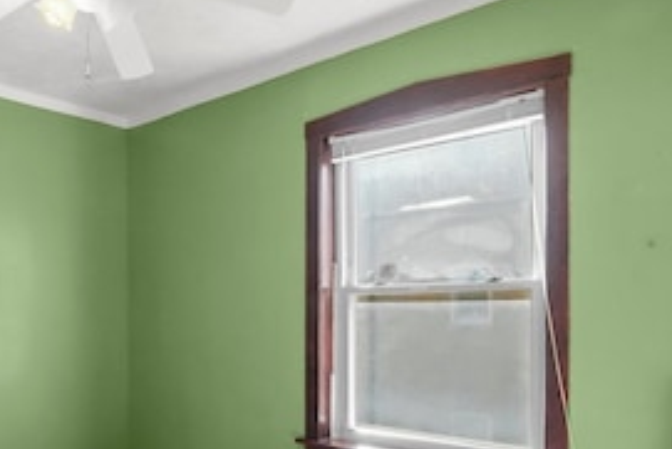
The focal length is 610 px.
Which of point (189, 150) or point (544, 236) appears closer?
point (544, 236)

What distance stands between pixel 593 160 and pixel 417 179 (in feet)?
2.55

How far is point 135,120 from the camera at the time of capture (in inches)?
172

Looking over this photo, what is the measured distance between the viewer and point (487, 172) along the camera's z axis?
10.5ft

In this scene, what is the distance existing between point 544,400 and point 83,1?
95.8 inches

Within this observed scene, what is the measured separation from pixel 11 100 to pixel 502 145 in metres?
2.80

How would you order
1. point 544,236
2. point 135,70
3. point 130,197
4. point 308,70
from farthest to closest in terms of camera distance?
point 130,197, point 308,70, point 544,236, point 135,70

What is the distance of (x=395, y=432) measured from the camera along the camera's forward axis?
329 cm

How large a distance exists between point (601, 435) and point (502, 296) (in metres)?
0.68

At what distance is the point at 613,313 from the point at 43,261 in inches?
121

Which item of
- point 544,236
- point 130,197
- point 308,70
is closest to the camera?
point 544,236

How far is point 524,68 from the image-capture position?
304 centimetres

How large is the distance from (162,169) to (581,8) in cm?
247

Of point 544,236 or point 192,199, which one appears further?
point 192,199

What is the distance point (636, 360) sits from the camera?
271 cm

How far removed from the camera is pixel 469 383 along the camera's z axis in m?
3.12

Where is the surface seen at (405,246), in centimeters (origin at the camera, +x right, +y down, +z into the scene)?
(30, 14, 339)

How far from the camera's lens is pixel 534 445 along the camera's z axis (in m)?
2.93

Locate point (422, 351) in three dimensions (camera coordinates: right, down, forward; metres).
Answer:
(0.38, 0.65, 3.27)

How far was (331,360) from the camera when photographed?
346 cm

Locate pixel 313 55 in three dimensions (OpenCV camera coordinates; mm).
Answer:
(-181, -901, 3612)

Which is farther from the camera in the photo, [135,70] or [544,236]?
[544,236]

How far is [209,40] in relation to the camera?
332 centimetres
